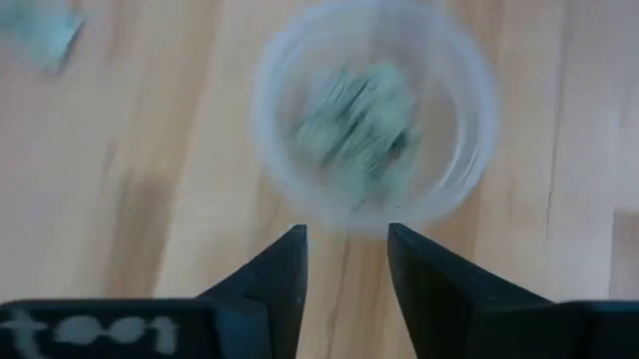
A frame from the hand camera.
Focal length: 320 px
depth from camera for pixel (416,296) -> 8.2 cm
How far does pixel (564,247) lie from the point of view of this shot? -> 19.4 cm
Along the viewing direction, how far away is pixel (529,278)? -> 19.0 cm
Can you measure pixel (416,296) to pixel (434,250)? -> 1.3 cm
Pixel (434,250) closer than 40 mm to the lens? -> no
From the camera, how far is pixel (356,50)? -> 19.7 cm
